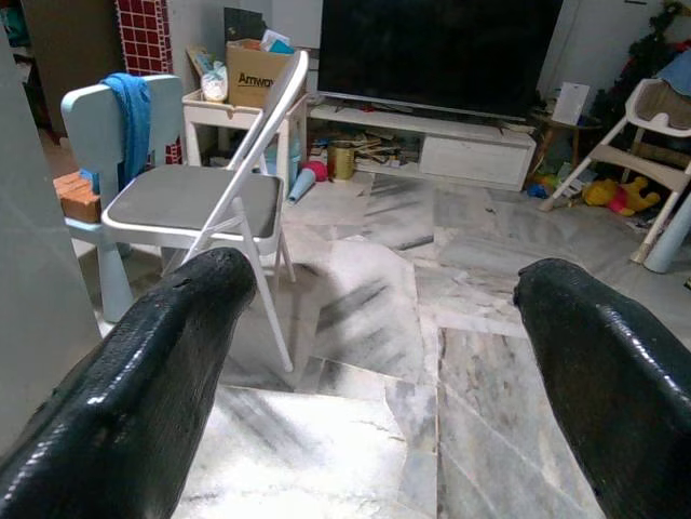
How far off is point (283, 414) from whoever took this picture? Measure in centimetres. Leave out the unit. 103.3
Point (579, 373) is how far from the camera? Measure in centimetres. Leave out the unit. 7.6
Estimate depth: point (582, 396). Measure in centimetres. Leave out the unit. 7.6
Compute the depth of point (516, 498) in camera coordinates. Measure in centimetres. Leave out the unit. 92.1
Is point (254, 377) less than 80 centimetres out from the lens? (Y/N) N
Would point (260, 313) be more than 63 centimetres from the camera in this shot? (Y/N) Y
